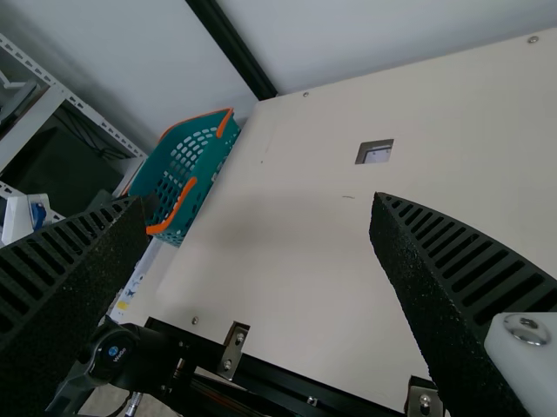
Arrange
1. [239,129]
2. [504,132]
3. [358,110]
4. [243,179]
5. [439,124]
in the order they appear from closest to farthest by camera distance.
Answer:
[504,132] → [439,124] → [358,110] → [243,179] → [239,129]

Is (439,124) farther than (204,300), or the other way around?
(204,300)

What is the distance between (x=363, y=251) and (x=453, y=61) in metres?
0.40

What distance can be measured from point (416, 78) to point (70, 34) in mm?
1055

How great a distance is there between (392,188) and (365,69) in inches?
14.72

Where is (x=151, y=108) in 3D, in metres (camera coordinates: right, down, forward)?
(-0.465, -0.366, 1.242)

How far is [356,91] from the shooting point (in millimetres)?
721

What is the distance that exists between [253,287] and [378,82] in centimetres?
47.7

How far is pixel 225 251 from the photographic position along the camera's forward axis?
2.171 feet

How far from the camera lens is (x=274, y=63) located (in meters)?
0.86

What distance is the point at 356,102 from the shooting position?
698 millimetres

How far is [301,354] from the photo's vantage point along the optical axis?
18.23 inches

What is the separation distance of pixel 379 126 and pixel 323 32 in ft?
0.90

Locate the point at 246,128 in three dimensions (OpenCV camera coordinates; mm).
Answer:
(-84, -207, 884)

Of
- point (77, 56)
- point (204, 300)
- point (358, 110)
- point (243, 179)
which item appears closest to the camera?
point (204, 300)

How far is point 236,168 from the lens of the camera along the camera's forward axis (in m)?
0.80

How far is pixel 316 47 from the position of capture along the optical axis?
77.5 cm

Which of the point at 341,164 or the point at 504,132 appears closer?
the point at 504,132

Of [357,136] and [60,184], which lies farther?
[60,184]

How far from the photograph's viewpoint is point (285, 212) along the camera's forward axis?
633 millimetres

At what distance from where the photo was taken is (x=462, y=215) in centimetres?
45.0

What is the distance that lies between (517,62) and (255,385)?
0.64 m

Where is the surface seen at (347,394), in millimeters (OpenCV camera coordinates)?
(82, 224, 406)
